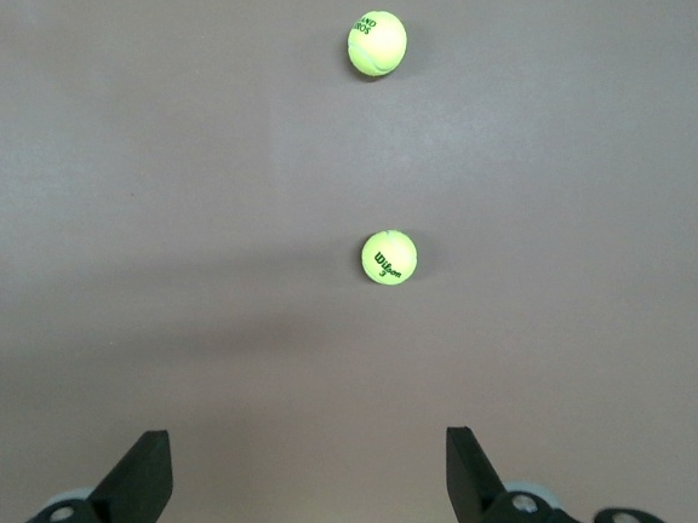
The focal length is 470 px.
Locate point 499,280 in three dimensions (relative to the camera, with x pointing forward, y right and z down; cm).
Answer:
(62.9, 20.1, 2.5)

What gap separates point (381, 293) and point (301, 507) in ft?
1.14

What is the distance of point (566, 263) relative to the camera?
0.62m

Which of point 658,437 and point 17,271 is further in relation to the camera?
point 658,437

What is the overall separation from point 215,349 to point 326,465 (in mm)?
234

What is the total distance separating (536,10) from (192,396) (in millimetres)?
675

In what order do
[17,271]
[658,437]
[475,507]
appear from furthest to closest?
[658,437] > [17,271] > [475,507]

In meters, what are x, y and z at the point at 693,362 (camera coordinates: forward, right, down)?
(0.650, 0.476, 0.140)

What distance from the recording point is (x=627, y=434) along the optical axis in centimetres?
66.8

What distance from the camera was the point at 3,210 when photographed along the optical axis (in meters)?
0.61

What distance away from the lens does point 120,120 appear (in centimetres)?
58.9

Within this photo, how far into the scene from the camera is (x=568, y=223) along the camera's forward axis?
2.021 ft

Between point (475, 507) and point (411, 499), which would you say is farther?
point (411, 499)

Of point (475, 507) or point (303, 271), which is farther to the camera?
point (303, 271)

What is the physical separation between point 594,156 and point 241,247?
18.49 inches

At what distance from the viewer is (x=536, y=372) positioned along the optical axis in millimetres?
652

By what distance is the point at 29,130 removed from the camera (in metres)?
0.59

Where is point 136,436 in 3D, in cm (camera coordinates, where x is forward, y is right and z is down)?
(66.6, -30.8, 25.4)

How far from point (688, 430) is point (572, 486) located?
180 millimetres

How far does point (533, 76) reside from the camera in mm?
584

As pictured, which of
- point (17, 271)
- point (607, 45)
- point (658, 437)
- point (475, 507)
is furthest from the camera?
point (658, 437)

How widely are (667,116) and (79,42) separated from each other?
0.74m

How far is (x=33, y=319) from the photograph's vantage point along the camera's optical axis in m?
0.63
